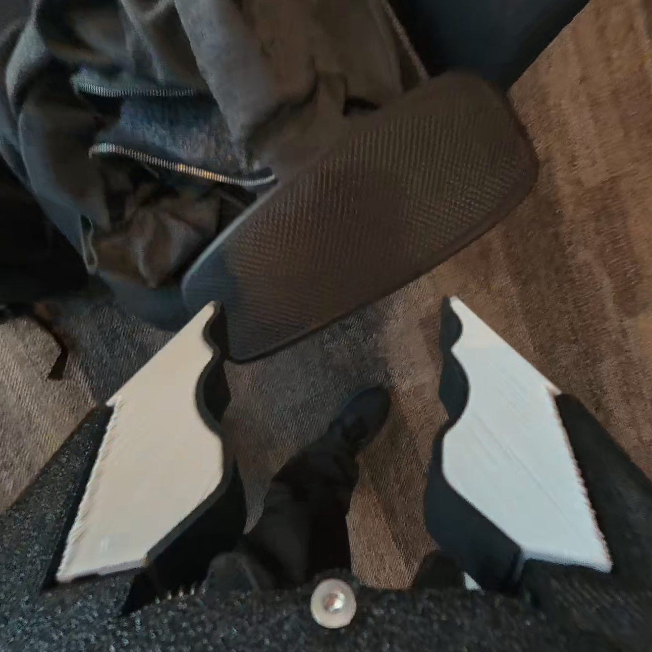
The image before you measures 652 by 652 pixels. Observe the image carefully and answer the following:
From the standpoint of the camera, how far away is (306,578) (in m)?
0.430

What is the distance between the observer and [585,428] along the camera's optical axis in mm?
81

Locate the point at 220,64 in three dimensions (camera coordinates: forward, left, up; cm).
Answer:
(27.6, 6.9, 17.0)

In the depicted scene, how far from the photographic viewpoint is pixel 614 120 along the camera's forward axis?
983 mm

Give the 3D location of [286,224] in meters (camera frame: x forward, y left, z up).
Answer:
(0.235, 0.022, 0.057)

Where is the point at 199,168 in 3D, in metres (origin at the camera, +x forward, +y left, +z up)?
(0.388, 0.117, 0.145)

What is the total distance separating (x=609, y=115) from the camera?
0.982m

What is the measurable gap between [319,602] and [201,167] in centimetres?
39.8

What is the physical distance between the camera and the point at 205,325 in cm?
11.8

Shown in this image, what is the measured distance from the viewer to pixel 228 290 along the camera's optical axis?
0.242 m

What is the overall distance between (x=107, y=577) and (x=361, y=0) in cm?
42.6

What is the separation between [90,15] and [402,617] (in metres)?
0.419

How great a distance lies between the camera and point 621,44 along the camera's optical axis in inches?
38.27

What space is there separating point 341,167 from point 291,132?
106mm

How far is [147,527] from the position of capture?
2.51 inches

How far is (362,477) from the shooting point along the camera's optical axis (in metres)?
0.989

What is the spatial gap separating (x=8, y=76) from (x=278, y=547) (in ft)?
1.686
